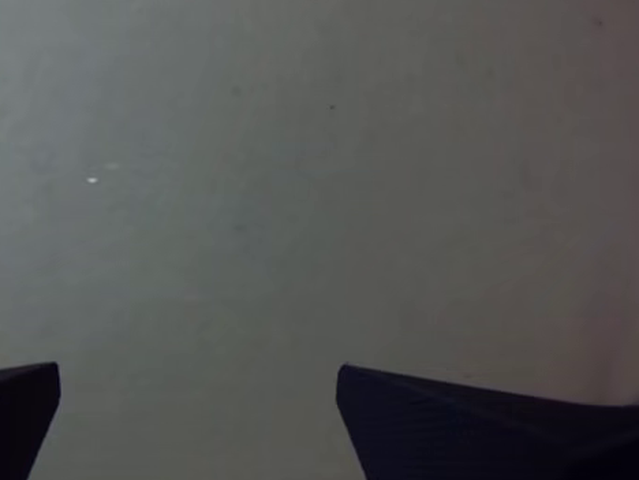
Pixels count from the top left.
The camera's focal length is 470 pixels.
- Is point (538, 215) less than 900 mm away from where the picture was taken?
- yes
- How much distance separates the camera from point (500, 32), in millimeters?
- I'd estimate 635 mm.
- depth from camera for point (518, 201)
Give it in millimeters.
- The camera is 642 mm from point (518, 201).
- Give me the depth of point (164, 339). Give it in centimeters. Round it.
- The depth is 56 cm.
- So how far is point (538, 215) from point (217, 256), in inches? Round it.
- 18 in or so.
